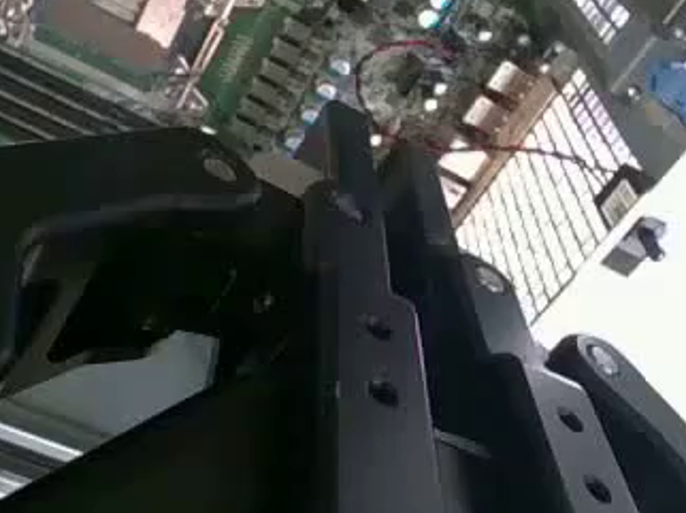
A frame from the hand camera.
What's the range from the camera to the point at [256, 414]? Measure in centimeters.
Approx. 8 cm

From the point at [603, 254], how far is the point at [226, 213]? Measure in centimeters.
Approx. 15 cm

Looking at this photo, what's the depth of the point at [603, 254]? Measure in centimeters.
Approx. 23 cm

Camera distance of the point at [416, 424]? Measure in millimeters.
Approx. 81 mm

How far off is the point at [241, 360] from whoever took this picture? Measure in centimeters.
Approx. 11 cm

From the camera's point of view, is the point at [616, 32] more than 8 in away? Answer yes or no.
Yes

